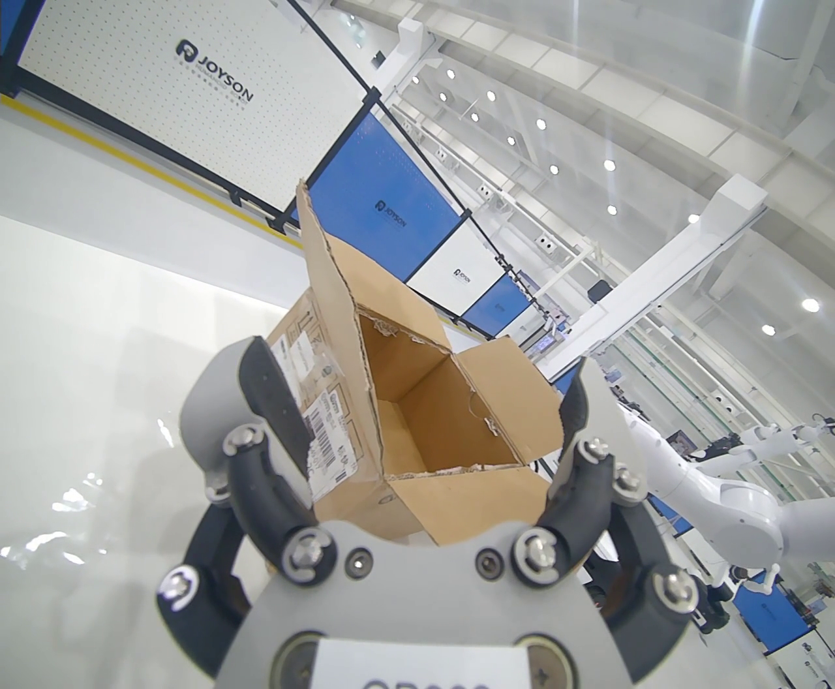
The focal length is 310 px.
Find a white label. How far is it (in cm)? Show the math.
Pixel: (331, 460)
Edge pixels: (318, 397), (335, 485)
Span in pixels = √((335 - 318)² + (485 - 397)²) = 90 px
Actual span ≈ 7.6 cm
Distance from the camera = focal length × actual span / span in pixels = 310 × 7.6 / 90 = 26.2 cm
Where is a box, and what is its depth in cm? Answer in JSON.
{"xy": [427, 438], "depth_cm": 56.1}
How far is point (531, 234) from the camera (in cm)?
717.5
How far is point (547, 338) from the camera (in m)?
6.408
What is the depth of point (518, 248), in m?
7.247
